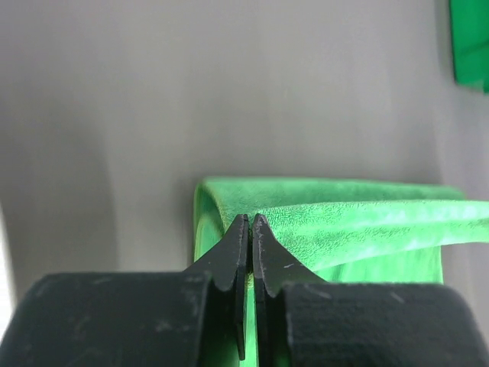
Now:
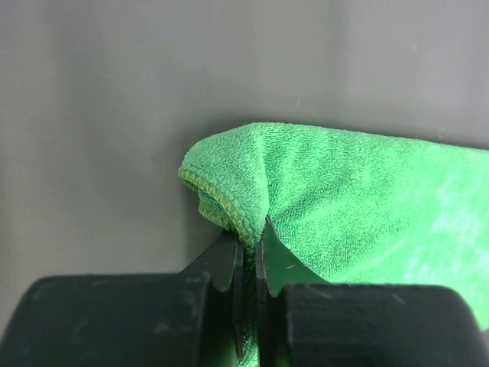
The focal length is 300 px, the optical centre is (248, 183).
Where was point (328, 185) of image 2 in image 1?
hidden
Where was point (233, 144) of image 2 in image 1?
hidden
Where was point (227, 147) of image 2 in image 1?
hidden
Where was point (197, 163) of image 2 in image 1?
hidden
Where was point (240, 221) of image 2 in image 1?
moved
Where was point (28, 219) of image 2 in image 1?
hidden
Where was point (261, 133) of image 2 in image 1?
hidden
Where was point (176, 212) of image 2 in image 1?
hidden
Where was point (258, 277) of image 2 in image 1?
on the gripper
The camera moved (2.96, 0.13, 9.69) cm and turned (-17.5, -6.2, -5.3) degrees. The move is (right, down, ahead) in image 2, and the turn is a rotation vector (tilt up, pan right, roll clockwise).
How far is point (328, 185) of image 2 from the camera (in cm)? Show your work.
In image 1: hidden, so can't triangulate
Estimated depth ≈ 14.5 cm
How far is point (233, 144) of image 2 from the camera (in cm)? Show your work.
In image 1: hidden, so can't triangulate
Estimated depth ≈ 12.3 cm
